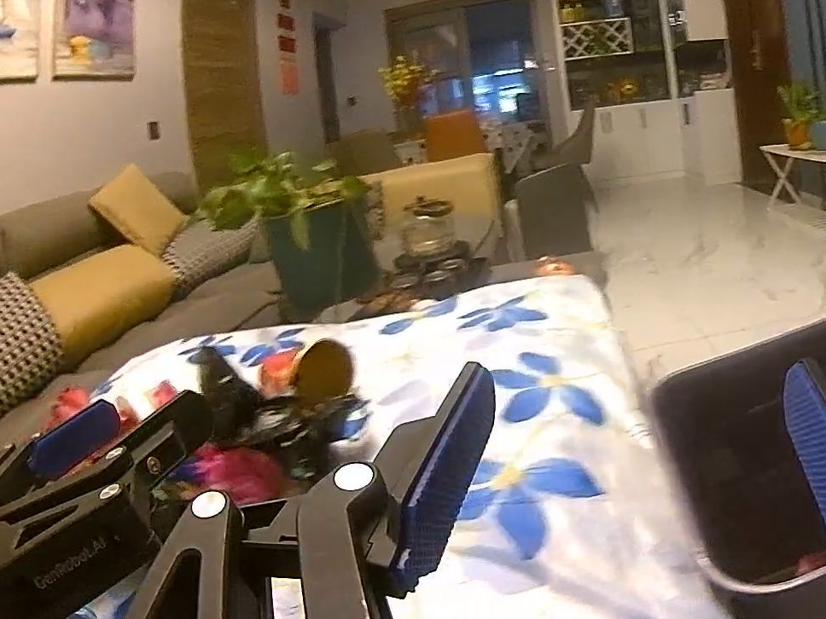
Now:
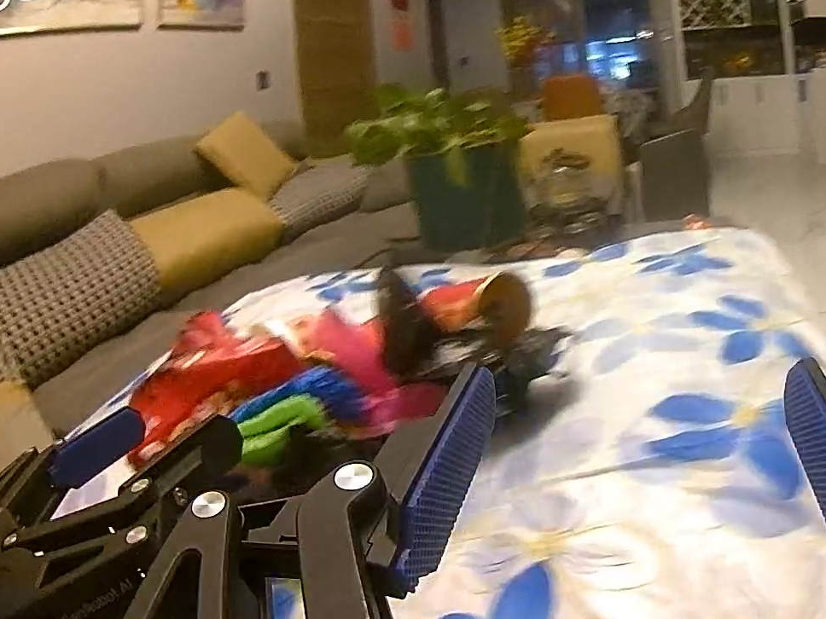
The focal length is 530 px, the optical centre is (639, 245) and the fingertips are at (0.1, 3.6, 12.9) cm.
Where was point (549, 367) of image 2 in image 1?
[345, 432]
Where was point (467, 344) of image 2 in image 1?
[279, 411]
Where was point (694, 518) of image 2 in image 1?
[445, 574]
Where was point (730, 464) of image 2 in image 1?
[481, 525]
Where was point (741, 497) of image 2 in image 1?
[486, 556]
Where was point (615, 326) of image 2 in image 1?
[418, 387]
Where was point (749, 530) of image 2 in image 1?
[491, 587]
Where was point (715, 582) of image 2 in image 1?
out of view
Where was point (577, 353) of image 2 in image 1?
[379, 415]
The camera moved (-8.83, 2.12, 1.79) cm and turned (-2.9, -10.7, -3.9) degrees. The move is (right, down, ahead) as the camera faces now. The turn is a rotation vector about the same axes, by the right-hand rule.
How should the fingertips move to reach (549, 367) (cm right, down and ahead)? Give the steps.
In image 1: (345, 432)
Lens distortion: too large to triangulate
Depth ≈ 31.1 cm
Right of the camera ≈ -5.4 cm
Down from the camera ≈ 7.4 cm
From the fingertips = (right, down, depth) - fingertips = (-5.4, 7.4, 31.1) - (0.1, 3.6, 12.9) = (-5.5, 3.8, 18.2) cm
Between the fingers? no
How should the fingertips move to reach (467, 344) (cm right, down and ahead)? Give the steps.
In image 1: (279, 411)
Lens distortion: too large to triangulate
Depth ≈ 31.1 cm
Right of the camera ≈ -10.6 cm
Down from the camera ≈ 6.1 cm
From the fingertips = (right, down, depth) - fingertips = (-10.6, 6.1, 31.1) - (0.1, 3.6, 12.9) = (-10.7, 2.5, 18.2) cm
Between the fingers? no
